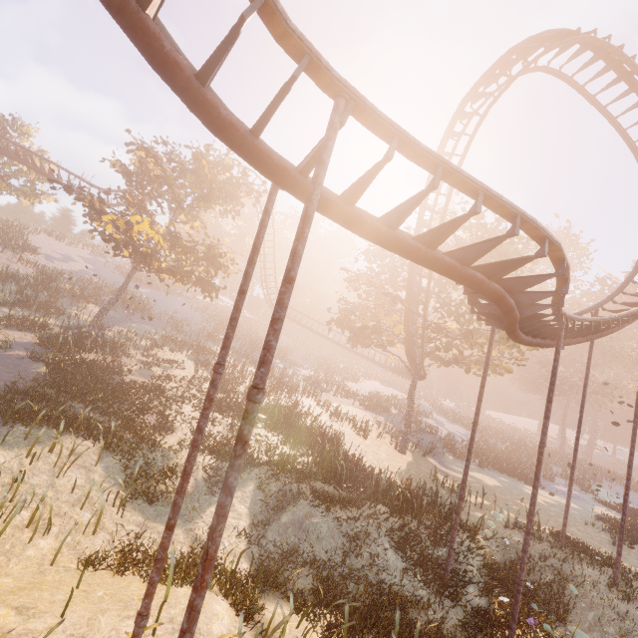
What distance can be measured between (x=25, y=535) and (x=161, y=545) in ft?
20.2

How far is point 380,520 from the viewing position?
40.5 feet

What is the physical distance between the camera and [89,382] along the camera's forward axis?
15.6m

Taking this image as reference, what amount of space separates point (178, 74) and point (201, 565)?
5723mm

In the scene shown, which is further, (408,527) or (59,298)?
(59,298)

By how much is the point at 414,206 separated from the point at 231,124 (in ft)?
9.74

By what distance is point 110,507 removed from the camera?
9914 mm

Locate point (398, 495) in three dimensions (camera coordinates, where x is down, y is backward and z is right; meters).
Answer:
(8.49, -15.31, 3.80)

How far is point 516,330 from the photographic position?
908cm

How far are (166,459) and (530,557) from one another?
15.9m

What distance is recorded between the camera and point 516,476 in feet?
96.3

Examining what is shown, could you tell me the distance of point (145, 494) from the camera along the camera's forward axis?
1081 centimetres

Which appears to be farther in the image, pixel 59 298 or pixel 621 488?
pixel 621 488

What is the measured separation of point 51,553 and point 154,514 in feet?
8.93

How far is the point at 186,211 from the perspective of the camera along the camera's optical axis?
22.2 metres

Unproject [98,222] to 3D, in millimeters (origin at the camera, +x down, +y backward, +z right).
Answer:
(-6441, -21359, -14785)

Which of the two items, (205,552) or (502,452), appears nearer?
(205,552)

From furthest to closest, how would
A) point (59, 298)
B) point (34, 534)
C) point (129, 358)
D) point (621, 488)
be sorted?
point (621, 488) > point (59, 298) > point (129, 358) > point (34, 534)

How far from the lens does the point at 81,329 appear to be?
21.6 meters

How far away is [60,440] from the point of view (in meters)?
9.99

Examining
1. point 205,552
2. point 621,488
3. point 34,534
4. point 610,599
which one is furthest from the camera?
point 621,488

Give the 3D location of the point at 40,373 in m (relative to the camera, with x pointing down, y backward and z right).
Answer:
(2.56, -15.01, -13.11)

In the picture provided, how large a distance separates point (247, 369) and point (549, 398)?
24918mm
